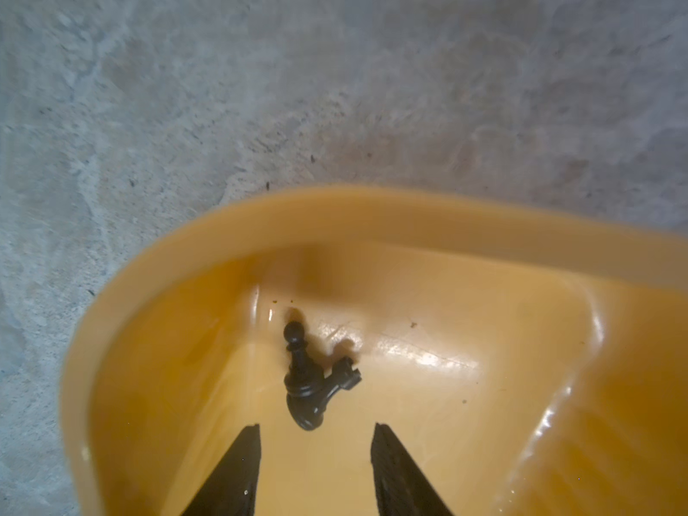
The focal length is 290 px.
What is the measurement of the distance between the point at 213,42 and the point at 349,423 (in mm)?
140

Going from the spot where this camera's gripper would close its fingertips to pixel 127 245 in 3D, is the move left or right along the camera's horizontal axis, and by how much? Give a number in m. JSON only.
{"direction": "left", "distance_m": 0.071}

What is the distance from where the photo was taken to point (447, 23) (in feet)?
0.28

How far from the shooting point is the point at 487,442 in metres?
0.13

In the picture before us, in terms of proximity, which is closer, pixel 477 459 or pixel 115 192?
pixel 115 192

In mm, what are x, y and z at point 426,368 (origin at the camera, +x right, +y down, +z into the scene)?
(32, 42, 117)

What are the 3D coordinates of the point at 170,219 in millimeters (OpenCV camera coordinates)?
(-62, -13, 98)

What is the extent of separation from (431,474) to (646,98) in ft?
0.50

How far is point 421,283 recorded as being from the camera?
105 mm

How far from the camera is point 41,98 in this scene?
85 millimetres

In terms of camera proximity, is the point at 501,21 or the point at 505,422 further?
the point at 505,422

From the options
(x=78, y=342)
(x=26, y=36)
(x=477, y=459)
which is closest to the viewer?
(x=26, y=36)

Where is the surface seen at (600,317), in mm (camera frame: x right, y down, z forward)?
(91, 20, 112)

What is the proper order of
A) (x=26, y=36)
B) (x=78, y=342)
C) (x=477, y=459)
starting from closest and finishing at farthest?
(x=26, y=36) < (x=78, y=342) < (x=477, y=459)

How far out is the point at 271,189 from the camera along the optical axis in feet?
0.31

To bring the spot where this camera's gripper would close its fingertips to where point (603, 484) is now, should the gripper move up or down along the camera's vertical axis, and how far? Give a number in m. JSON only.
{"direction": "down", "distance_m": 0.019}

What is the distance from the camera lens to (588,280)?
4.21 inches

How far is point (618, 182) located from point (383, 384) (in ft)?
0.33

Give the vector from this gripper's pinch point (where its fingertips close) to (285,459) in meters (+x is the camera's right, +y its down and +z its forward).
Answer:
(-0.019, 0.036, 0.043)

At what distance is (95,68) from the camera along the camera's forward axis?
3.26 inches

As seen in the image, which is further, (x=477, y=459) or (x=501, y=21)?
(x=477, y=459)

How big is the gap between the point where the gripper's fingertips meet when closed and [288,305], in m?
0.04

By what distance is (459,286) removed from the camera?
0.347 feet

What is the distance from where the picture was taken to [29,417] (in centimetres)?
12.8

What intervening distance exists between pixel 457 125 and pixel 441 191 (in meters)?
0.02

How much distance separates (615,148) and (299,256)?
100 mm

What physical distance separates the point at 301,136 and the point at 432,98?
0.04m
